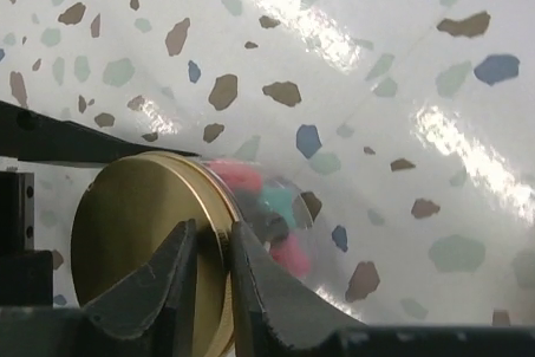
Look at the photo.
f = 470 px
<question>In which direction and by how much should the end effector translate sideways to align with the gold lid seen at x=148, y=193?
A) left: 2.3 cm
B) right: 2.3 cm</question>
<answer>A</answer>
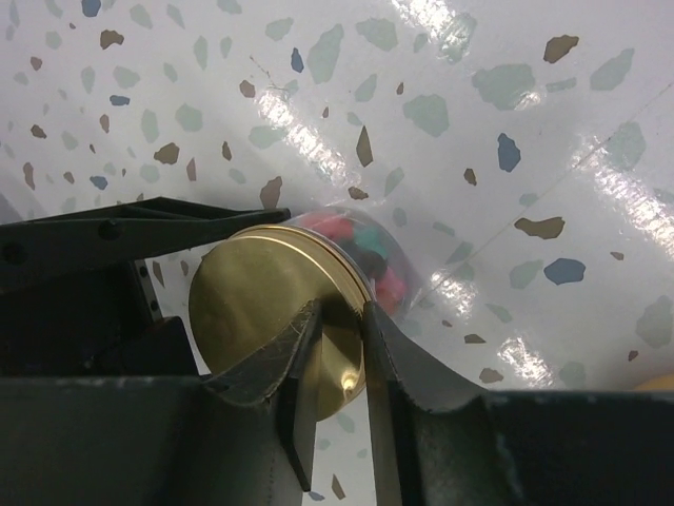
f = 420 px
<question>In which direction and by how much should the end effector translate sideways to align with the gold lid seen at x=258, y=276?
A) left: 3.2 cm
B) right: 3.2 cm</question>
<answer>A</answer>
